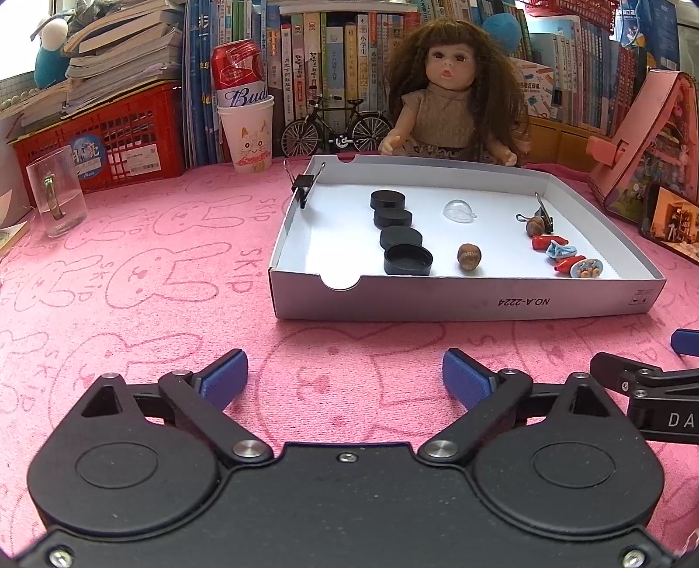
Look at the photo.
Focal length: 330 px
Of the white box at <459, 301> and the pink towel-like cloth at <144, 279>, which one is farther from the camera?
The pink towel-like cloth, I'd say.
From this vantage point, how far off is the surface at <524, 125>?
The camera is 36.6 cm from the surface at <524, 125>.
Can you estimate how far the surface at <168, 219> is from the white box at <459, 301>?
It comes to 29.3 cm.
